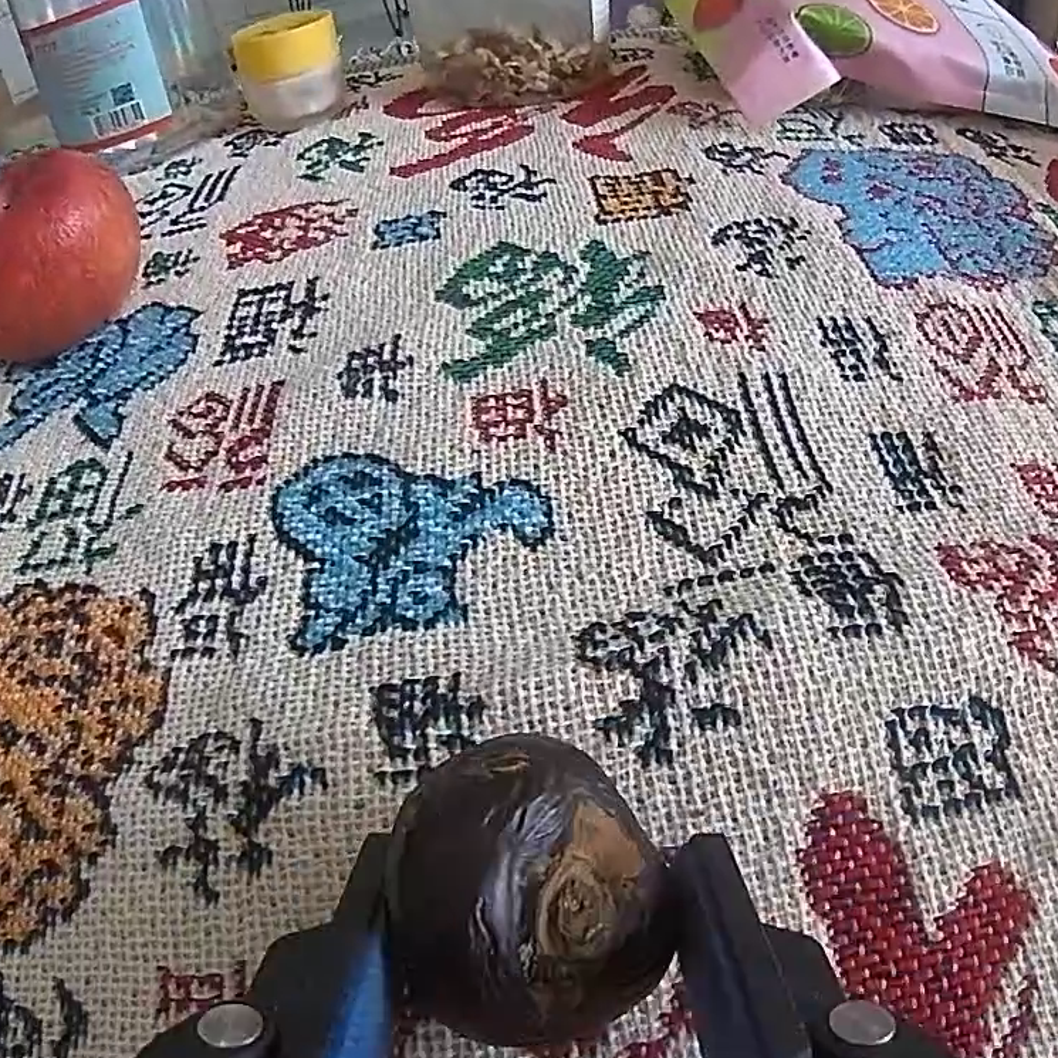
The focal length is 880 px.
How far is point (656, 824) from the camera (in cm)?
13.5
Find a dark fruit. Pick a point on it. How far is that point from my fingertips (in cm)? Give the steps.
Where the fingertips would meet: at (546, 877), depth ≈ 12.9 cm
Dark fruit: at (530, 918), depth ≈ 10.1 cm
Ahead = object depth - fingertip depth = 10.1 - 12.9 = -2.8 cm
Right of the fingertips ≈ -0.2 cm
Down from the fingertips ≈ -0.3 cm
Total distance = √(ahead² + right² + down²) = √((-2.8)² + (-0.2)² + (-0.3)²) = 2.8 cm
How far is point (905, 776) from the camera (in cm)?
13.4
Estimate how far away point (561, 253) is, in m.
0.231
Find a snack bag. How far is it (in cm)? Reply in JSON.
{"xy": [783, 22], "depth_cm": 24.7}
